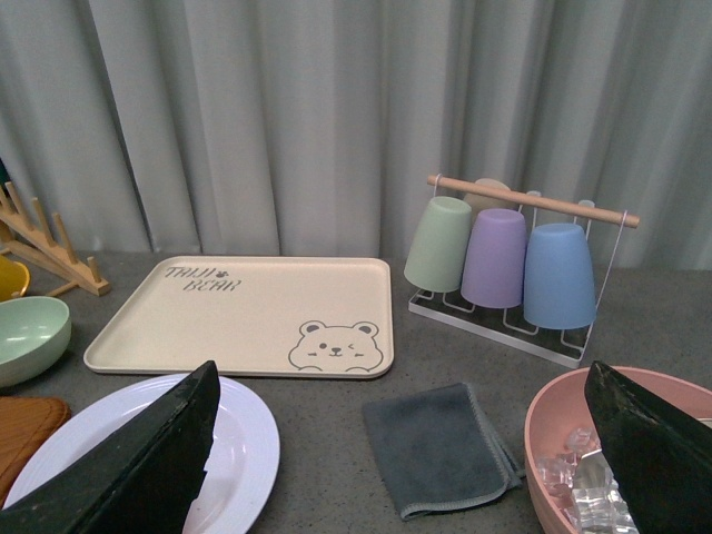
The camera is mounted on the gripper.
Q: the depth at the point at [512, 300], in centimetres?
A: about 53.9 cm
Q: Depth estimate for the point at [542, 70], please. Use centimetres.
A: about 65.8 cm
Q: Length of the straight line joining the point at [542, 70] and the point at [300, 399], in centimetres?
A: about 58.3 cm
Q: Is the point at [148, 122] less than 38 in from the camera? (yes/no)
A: yes
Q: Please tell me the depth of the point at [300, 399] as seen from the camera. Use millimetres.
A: about 497 mm
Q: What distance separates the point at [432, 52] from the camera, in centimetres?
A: about 61.4 cm
